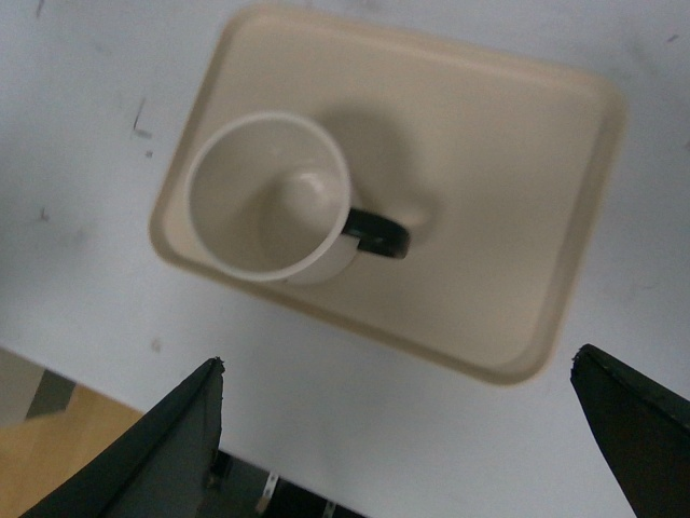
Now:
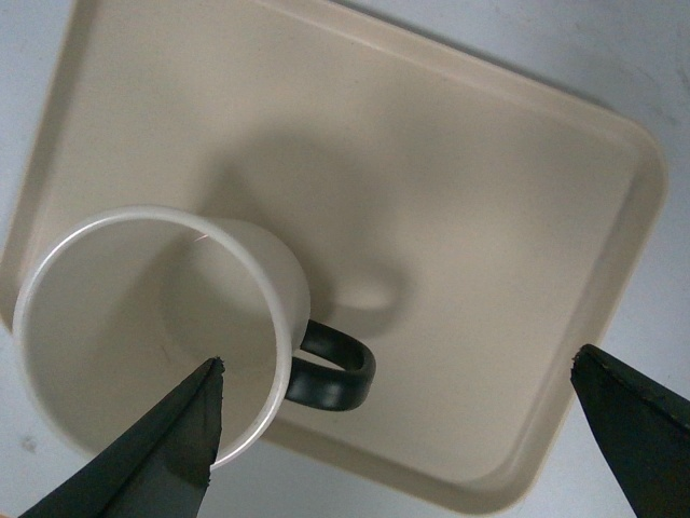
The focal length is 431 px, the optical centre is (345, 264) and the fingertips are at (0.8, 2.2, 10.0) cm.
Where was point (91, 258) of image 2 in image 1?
[228, 156]
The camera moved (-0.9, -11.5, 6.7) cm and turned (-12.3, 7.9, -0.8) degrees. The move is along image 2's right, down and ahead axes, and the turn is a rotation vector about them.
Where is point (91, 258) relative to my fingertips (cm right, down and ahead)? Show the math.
Match in image 1: (228, 156)
Lens distortion: small
Without the rotation = (228, 156) rotated by (12.3, -7.9, 0.8) degrees = (150, 39)
Parallax in y = 39 - 258 = -219 px
Pixels from centre = 39 - 264 = -225 px
Depth = (focal length · move down - pixels from centre · move ahead) / parallax = (431 · (-11.5) - (-225) · 6.7) / (-219) = (-4956.5 - (-1507.5)) / (-219) = -3449 / (-219) = 15.7 cm
Right of the camera = (x - centre x) · depth / focal length = (91 - 345) · 15.7 / 431 = -9.3 cm
Down from the camera = (y - centre y) · depth / focal length = (258 - 264) · 15.7 / 431 = -0.2 cm
Offset = (right, down, depth) - fingertips = (-9.3, -0.2, 15.7) - (0.8, 2.2, 10.0) = (-10.1, -2.4, 5.7) cm
Between the fingers? no
